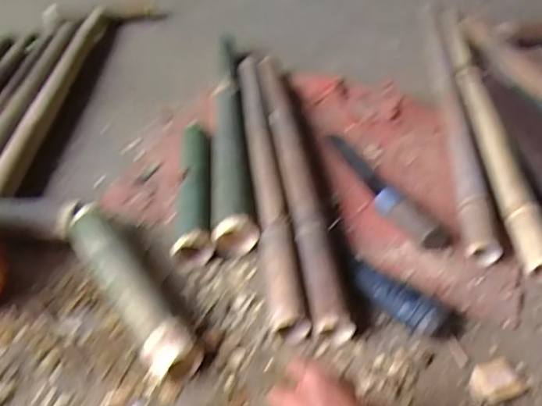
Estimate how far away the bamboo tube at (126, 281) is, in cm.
60.0
